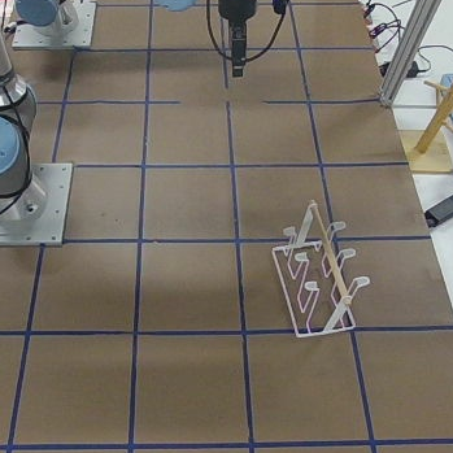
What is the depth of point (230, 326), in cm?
106.8
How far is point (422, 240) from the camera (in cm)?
117.5
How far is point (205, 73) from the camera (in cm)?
149.0
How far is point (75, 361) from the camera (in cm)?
103.4
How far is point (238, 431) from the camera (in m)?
0.956
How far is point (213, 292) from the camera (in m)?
1.112
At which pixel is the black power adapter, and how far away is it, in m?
(443, 210), 1.284 m
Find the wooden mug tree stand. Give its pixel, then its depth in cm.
(428, 148), 139.1 cm
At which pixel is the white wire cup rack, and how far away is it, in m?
(310, 262), 1.145 m
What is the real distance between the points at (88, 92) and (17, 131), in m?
0.460
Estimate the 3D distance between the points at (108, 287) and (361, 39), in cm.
118.2
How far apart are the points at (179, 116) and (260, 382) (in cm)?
80.3
